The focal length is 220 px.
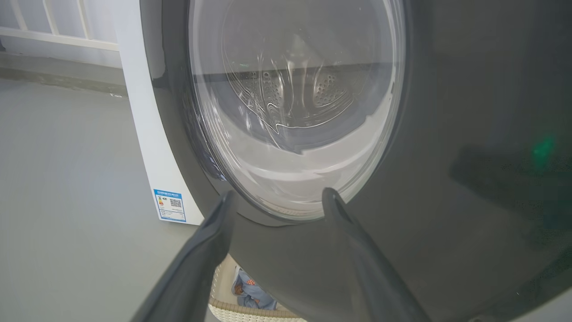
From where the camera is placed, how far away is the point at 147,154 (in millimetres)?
461

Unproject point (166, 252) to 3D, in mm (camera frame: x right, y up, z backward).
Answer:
(-284, -232, -528)

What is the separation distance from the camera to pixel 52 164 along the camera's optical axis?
0.69 m

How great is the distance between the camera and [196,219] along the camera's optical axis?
56.8 cm

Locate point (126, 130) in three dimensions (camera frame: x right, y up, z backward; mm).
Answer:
(-663, 108, -916)

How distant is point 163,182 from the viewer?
1.640 ft

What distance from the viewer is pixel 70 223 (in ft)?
1.77

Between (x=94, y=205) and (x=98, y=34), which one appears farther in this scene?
(x=98, y=34)

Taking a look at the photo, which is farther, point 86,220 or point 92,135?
point 92,135

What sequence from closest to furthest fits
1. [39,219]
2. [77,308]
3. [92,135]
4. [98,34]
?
[77,308] → [39,219] → [92,135] → [98,34]

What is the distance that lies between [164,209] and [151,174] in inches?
4.49

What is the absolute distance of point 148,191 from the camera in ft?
2.20

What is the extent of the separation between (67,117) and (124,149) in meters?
0.37

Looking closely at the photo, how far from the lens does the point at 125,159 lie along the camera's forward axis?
77.1 cm

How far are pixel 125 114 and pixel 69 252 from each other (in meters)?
0.72

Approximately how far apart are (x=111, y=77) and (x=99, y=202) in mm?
841

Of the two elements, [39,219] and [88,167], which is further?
[88,167]

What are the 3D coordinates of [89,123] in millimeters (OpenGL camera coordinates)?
(-828, 142, -912)

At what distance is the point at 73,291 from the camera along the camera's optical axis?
42.1cm

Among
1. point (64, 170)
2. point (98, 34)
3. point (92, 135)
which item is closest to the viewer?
point (64, 170)

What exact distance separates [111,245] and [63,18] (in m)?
1.19

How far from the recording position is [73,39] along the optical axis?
1.06 metres

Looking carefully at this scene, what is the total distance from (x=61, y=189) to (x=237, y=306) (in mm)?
647
